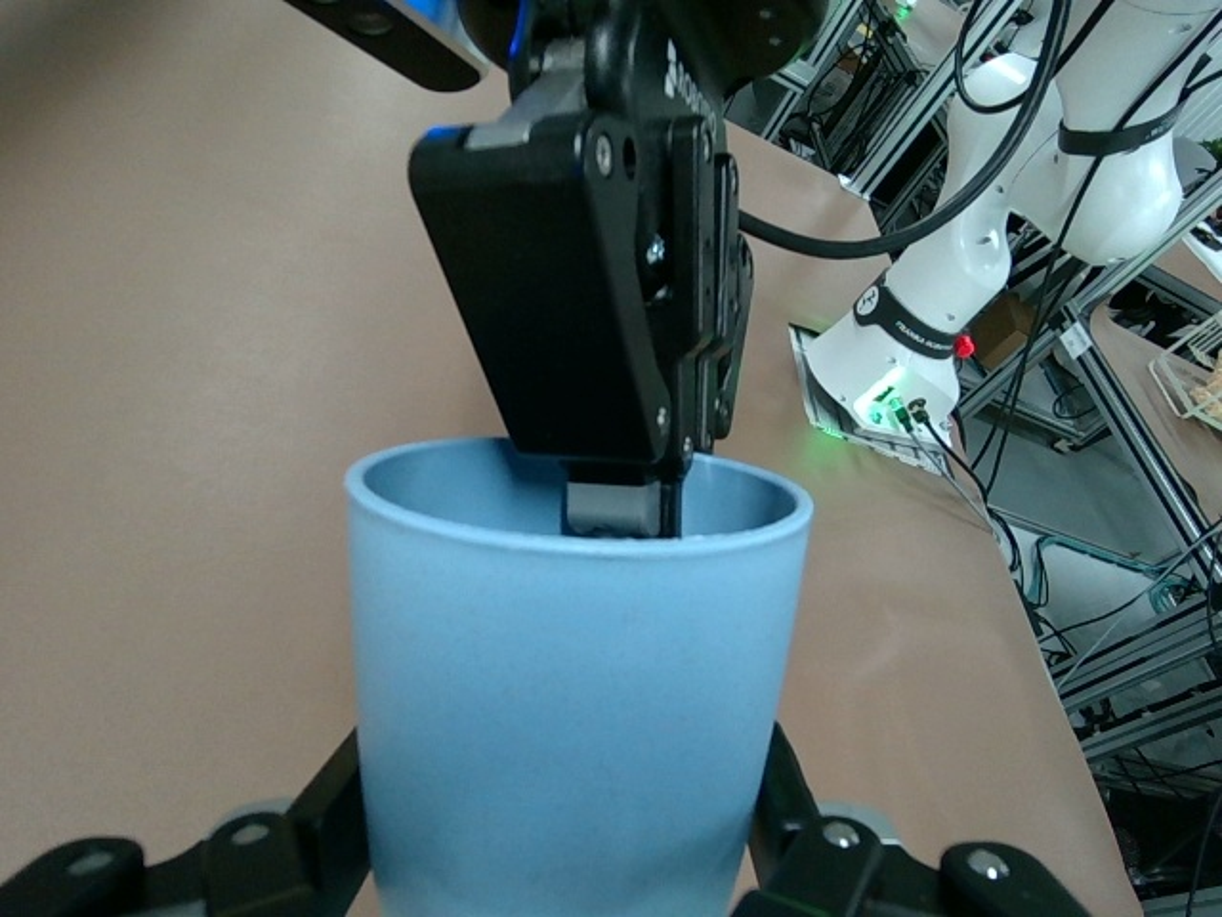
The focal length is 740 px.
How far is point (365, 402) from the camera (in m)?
0.620
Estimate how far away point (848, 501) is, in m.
0.830
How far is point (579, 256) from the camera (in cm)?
11.8
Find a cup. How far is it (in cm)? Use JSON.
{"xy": [566, 696], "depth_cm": 9.9}
